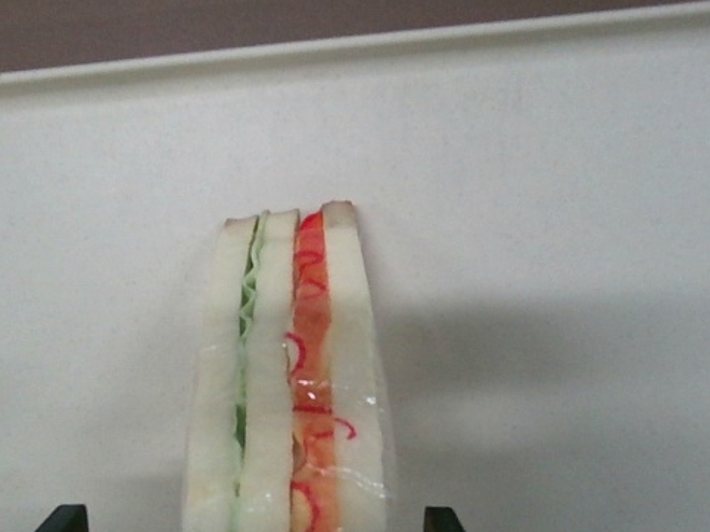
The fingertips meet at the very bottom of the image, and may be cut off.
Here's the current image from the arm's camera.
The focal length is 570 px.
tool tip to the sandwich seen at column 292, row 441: 38 mm
